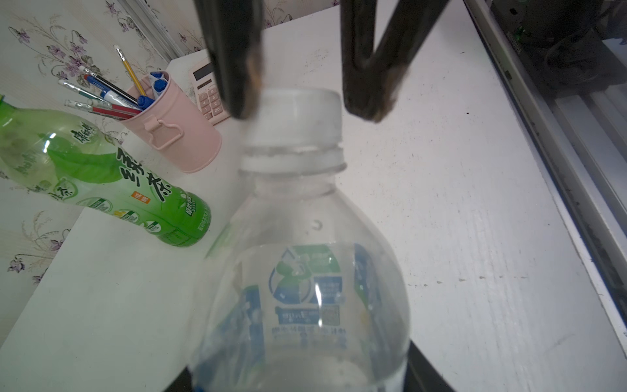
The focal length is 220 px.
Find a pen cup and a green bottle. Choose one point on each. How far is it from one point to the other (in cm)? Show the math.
Pen cup: pixel (170, 125), depth ≈ 30.0 cm
Green bottle: pixel (59, 157), depth ≈ 16.7 cm
Difference in the image plane ≈ 6.1 cm
Depth difference = 30.0 − 16.7 = 13.3 cm
Total distance = √(difference in the image plane² + depth difference²) = √(6.1² + 13.3²) = 14.6 cm
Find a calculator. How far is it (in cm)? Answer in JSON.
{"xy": [201, 72], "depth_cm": 46.7}
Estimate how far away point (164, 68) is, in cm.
65.4
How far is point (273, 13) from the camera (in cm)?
56.9
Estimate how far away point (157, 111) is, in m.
0.284
